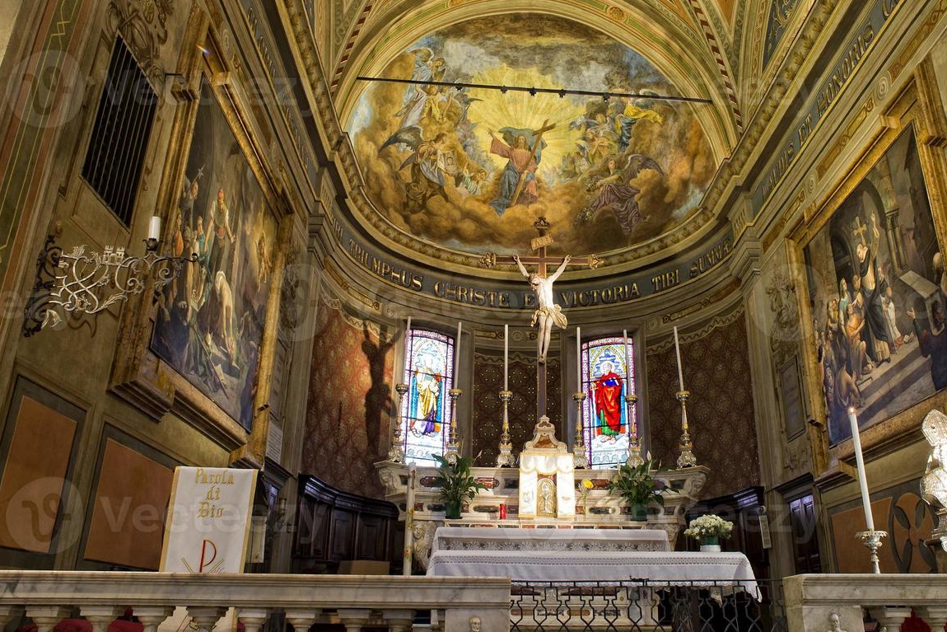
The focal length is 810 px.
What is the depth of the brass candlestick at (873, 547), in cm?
513.3
